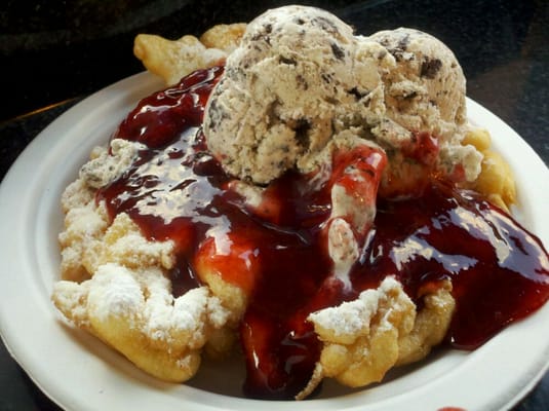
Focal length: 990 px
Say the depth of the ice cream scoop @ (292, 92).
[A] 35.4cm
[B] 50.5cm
[A]
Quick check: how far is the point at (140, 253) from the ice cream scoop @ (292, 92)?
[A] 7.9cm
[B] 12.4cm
[A]
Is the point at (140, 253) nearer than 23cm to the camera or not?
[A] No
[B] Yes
[A]
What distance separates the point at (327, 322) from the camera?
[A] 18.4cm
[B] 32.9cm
[B]
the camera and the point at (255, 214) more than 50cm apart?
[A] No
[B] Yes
[A]
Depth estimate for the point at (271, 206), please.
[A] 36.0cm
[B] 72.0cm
[A]
